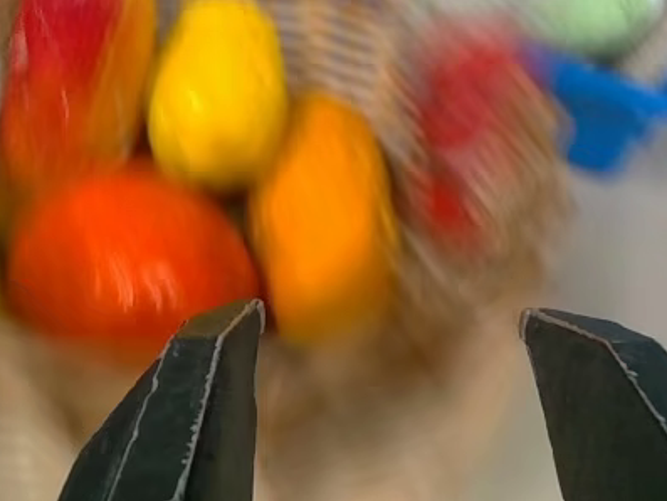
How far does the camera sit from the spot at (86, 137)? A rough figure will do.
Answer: 21 cm
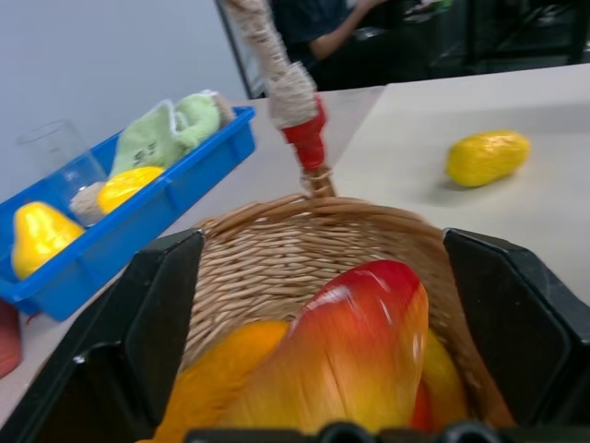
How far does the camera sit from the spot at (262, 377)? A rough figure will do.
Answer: 11 cm
